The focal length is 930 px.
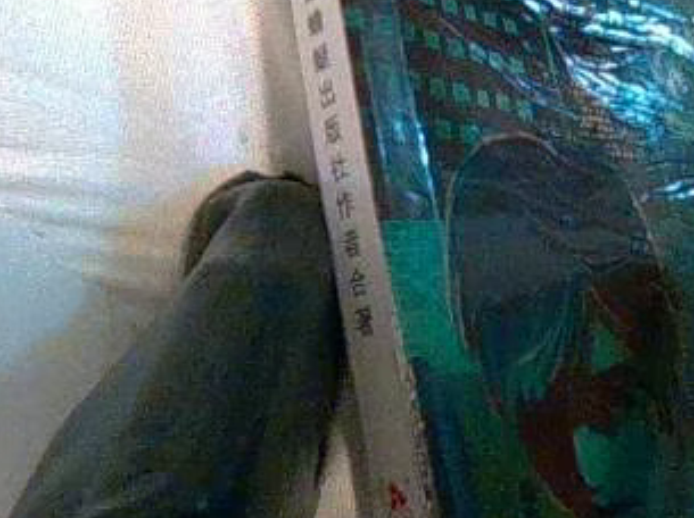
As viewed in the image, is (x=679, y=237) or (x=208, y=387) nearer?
(x=208, y=387)

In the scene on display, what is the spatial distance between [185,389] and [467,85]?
1.76 inches

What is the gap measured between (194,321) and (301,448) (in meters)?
0.014

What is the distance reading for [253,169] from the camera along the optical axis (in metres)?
0.096

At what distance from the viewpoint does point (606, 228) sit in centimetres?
10.3

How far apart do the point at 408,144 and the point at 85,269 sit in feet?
0.107

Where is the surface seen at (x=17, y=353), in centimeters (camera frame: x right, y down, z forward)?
(-2.8, 0.8, 8.7)

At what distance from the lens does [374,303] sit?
0.087m

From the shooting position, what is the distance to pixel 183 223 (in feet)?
0.305

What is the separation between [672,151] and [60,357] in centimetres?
7.2

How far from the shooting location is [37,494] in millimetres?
70

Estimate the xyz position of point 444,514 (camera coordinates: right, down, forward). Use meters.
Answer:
(0.009, 0.022, 0.085)

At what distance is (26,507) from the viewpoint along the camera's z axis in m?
0.070

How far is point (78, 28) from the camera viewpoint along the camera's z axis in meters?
0.092

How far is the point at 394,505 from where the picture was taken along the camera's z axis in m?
0.088

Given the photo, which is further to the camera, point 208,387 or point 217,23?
point 217,23

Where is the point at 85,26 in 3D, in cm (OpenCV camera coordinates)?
(-2.5, -2.3, 9.2)

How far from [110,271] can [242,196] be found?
14 millimetres

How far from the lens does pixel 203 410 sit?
70 mm

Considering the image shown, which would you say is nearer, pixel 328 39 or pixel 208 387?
pixel 208 387
